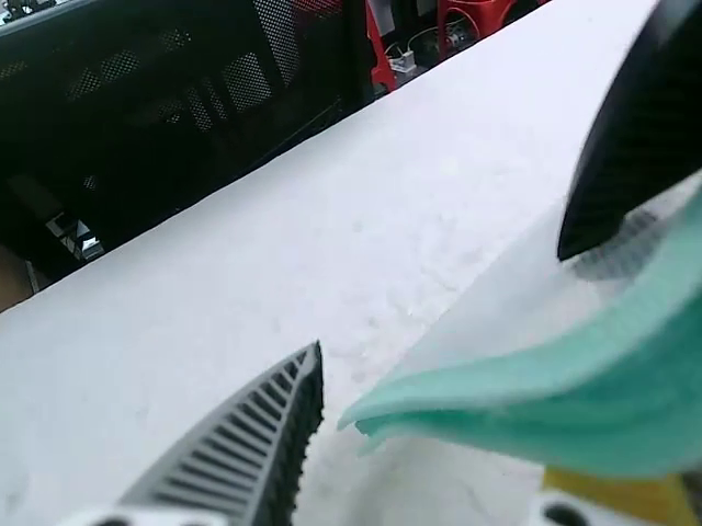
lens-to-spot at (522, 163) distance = 39.7 cm
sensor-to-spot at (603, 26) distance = 51.7 cm
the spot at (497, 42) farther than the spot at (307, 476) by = 28.8 cm
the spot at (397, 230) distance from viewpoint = 38.3 cm
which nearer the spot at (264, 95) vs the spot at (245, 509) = the spot at (245, 509)
